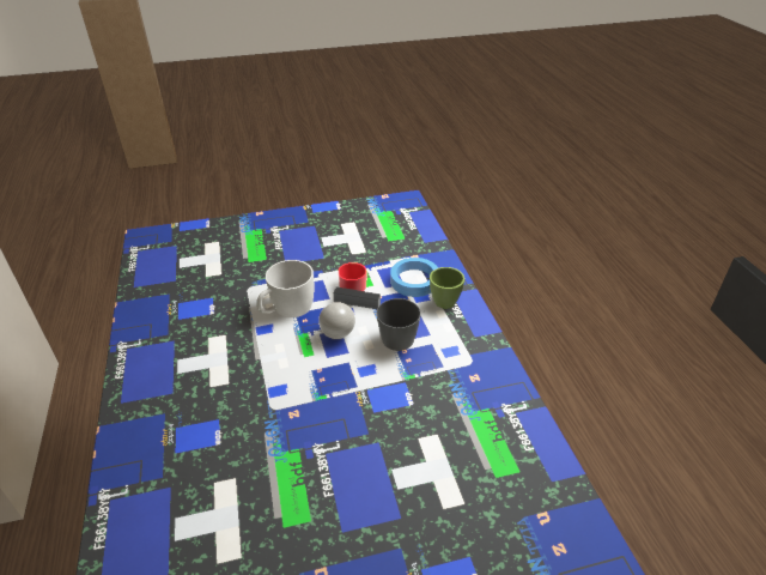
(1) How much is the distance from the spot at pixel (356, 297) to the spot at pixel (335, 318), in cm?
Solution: ~10.9 centimeters
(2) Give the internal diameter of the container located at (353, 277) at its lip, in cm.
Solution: ~5.3 centimeters
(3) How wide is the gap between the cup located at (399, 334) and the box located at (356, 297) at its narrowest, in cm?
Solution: ~5.4 centimeters
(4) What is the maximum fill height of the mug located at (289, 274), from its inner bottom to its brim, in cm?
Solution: ~7.4 centimeters
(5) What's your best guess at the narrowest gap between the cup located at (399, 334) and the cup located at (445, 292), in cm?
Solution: ~6.8 centimeters
